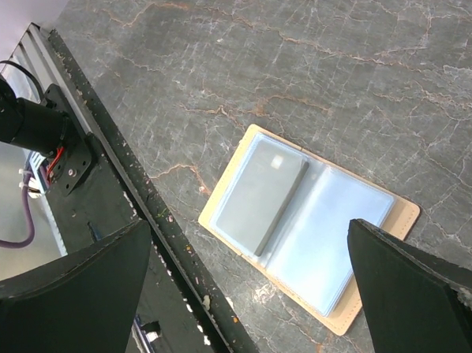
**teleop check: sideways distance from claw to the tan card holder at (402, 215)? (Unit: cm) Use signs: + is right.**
+10.3

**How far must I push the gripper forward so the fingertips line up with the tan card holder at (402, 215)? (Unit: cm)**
4.9

